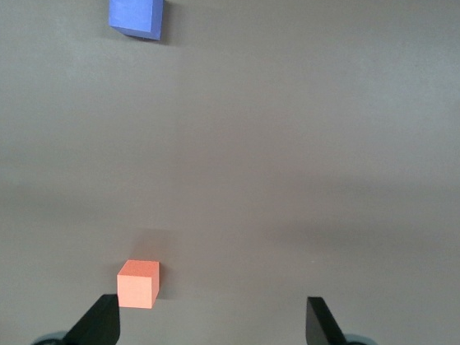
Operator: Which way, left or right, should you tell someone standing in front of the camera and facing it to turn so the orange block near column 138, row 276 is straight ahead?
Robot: right
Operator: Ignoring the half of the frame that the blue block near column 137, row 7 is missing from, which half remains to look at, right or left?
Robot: left
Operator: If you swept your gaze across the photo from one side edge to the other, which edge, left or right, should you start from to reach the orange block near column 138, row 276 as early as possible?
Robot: left
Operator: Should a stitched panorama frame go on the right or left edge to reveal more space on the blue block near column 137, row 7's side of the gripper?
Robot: left
